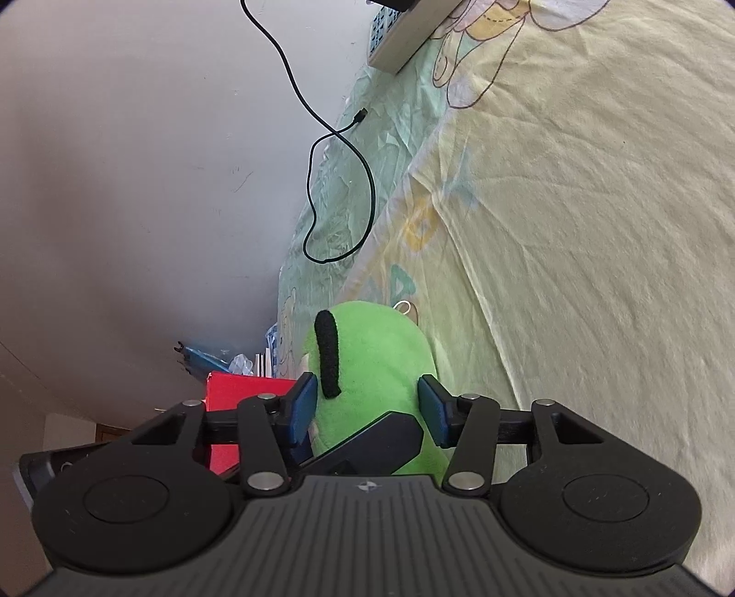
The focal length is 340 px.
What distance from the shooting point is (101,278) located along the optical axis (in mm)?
709

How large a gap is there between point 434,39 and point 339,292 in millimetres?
268

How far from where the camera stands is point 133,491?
4.4cm

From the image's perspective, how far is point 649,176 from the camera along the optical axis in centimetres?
8.4

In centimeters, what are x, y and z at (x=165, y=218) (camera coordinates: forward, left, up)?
(60.3, 42.1, 16.3)

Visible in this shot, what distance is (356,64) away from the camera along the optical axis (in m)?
0.418

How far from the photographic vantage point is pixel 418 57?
260 mm

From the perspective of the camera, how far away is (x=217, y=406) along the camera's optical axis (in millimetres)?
289

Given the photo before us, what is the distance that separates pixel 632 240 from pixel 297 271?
1.798 feet

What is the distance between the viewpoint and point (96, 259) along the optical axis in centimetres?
64.9

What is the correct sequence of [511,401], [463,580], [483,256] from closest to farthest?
[463,580], [511,401], [483,256]

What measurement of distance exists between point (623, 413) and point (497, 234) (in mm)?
102

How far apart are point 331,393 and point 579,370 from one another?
0.095 metres

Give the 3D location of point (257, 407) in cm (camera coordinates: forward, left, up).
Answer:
(8.9, 3.2, -3.1)

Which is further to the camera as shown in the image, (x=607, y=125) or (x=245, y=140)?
(x=245, y=140)

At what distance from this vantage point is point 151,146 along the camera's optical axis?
463mm

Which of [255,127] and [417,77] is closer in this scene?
[417,77]

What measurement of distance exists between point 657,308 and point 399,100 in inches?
11.44

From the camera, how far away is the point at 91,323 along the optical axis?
0.868 metres

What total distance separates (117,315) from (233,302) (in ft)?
1.372

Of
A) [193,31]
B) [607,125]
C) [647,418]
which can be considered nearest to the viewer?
[647,418]

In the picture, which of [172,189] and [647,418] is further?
[172,189]

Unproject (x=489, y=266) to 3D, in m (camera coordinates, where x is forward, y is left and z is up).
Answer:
(0.162, -0.059, 0.015)
